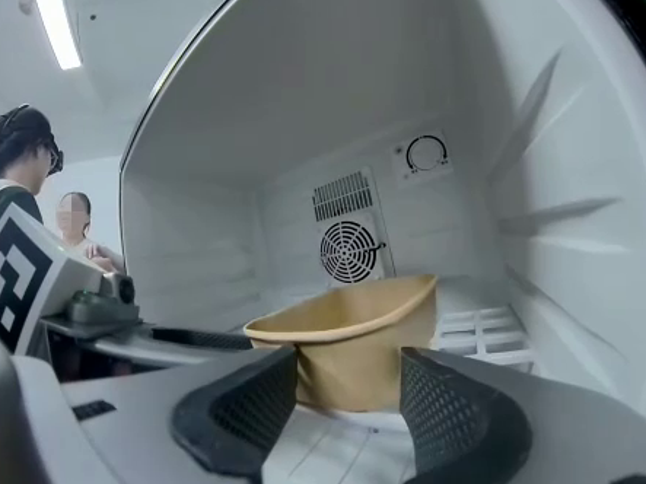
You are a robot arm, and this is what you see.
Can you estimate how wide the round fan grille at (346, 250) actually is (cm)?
approx. 8.1 cm

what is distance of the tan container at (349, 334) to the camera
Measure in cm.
approx. 9.4 cm

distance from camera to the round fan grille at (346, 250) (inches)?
approx. 10.8 in

